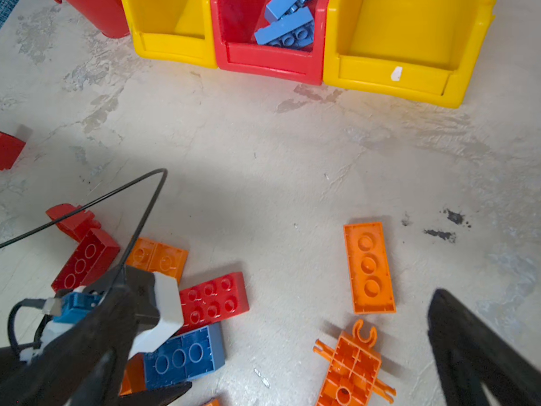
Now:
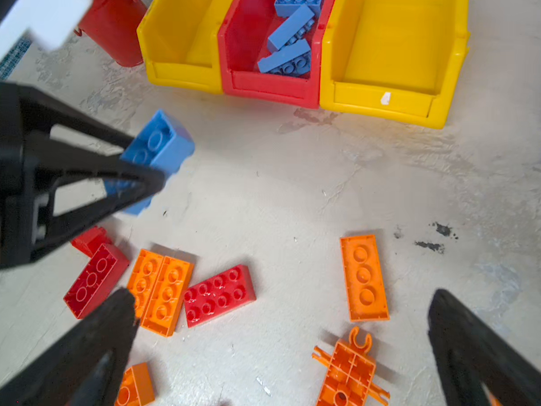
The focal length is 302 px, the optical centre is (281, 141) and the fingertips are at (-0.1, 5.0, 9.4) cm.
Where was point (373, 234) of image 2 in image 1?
[379, 222]
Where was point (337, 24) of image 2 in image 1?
out of view
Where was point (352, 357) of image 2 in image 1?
[356, 352]
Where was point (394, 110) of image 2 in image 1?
[405, 87]
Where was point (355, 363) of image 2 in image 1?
[359, 359]
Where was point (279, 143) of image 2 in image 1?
[278, 122]
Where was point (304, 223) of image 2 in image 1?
[305, 208]
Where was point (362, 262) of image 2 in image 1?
[367, 251]
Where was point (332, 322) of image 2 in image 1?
[334, 313]
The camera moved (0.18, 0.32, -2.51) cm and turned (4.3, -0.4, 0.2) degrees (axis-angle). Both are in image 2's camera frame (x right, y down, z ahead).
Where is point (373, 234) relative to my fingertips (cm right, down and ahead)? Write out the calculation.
Match in image 1: (379, 222)
Lens distortion: small
With the camera's turn undone = (379, 222) rotated by (-4.3, 0.4, -0.2) degrees = (384, 247)
Shift in y = 247 − 234 = 13 px
Pixels from centre = 247 − 141 = 106 px
Depth = (focal length × move down − pixels from centre × move ahead) ÷ shift = (302 × 0.32 − 106 × (-2.51)) ÷ 13 = (96.64 − (-266.06)) ÷ 13 = 362.7 ÷ 13 = 27.9 cm
Right of the camera ≈ 8.5 cm
Down from the camera ≈ 8.1 cm
Offset = (right, down, depth) − fingertips = (8.5, 8.1, 27.9) − (-0.1, 5.0, 9.4) = (8.6, 3.1, 18.5) cm
Between the fingers? no
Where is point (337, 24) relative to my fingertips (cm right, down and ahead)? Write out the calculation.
Match in image 1: out of view, so can't triangulate
Depth ≈ 29.2 cm
Right of the camera ≈ 5.5 cm
Down from the camera ≈ -10.6 cm
Offset = (right, down, depth) − fingertips = (5.5, -10.6, 29.2) − (-0.1, 5.0, 9.4) = (5.6, -15.6, 19.8) cm
Between the fingers? no
